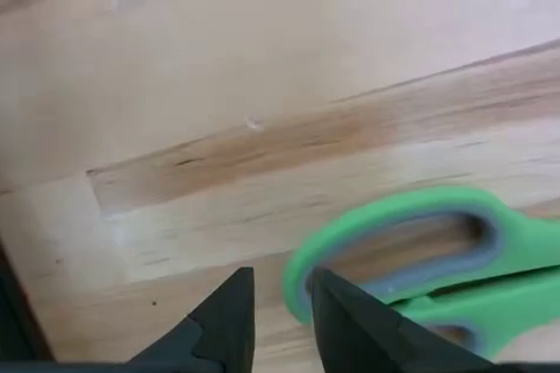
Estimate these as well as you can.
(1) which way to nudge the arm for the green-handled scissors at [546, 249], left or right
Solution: Right
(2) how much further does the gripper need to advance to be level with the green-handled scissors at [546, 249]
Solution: 1.4 centimetres
